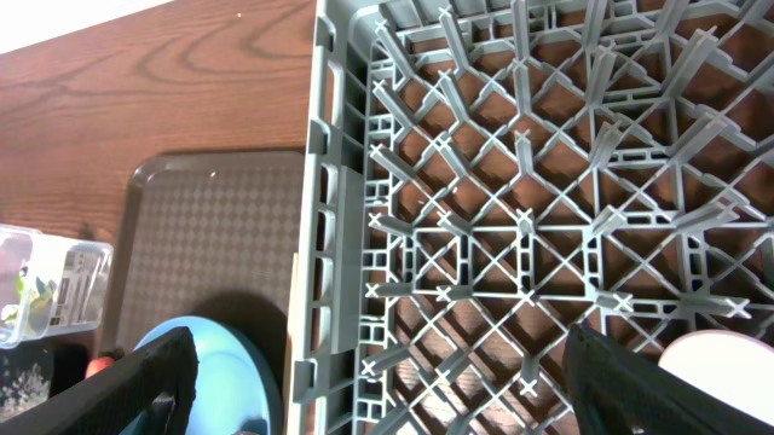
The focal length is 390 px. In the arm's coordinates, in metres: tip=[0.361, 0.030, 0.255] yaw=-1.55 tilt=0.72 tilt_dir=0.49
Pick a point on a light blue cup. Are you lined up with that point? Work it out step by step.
Light blue cup: at (237, 405)
Going straight down, the gripper lands at: (498, 314)
Gap right in the picture ≈ -0.268 m
Gap up in the picture ≈ -0.098 m
Picture right, in the arm's axes = (cos(yaw), sin(yaw)) = (cos(-1.55), sin(-1.55)) = (0.021, -1.000)
Picture up, in the arm's axes = (-sin(yaw), cos(yaw)) = (1.000, 0.021)
Move = gap right × picture right + gap up × picture up = -0.268 × (0.021, -1.000) + (-0.098) × (1.000, 0.021) = (-0.104, 0.266) m
Target = tip + move = (0.361, 0.030) + (-0.104, 0.266) = (0.257, 0.296) m
Distance to move = √((-0.104)² + 0.266²) = 0.286 m
Lined up (within 0.02 m)? 0.286 ≥ 0.02, so no
